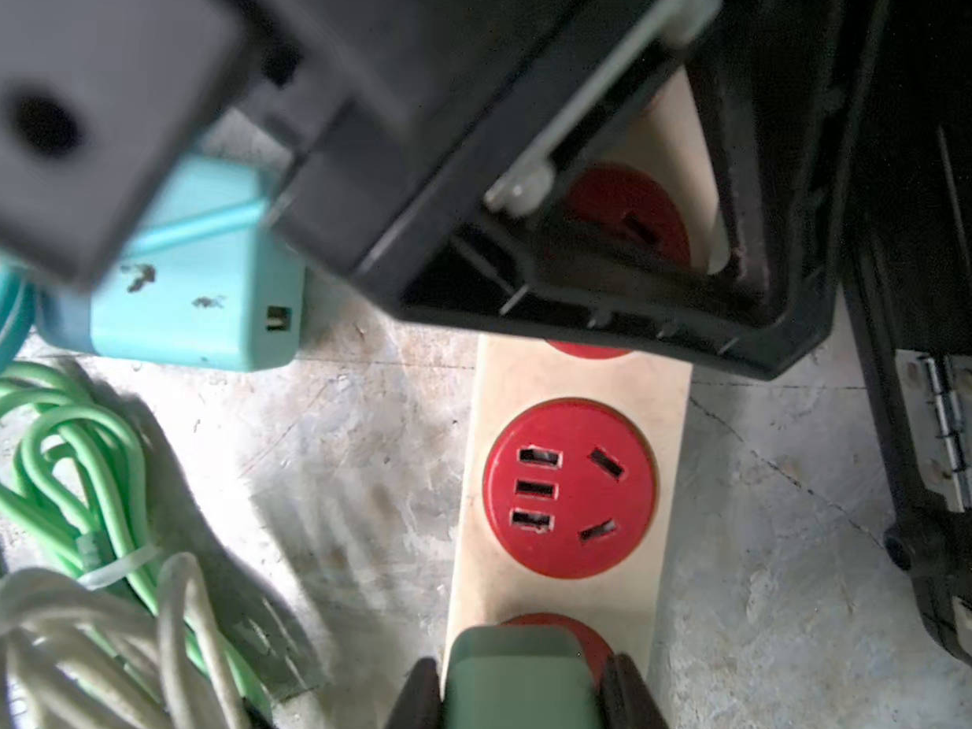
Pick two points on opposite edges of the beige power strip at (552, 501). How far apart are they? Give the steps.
Real size: about 4.4 cm
Edge pixels: (463, 491), (669, 515)
Size in pixels = sqrt((669 - 463)^2 + (515 - 491)^2) = 207 px
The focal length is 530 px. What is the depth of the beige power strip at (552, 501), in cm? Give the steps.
Distance = focal length * real size / size in pixels = 530 * 4.4 / 207 = 11.3 cm
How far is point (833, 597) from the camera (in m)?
0.152
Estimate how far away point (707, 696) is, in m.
0.153
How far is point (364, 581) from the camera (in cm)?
14.3
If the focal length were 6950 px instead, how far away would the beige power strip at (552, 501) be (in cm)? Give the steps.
Distance = focal length * real size / size in pixels = 6950 * 4.4 / 207 = 147.7 cm
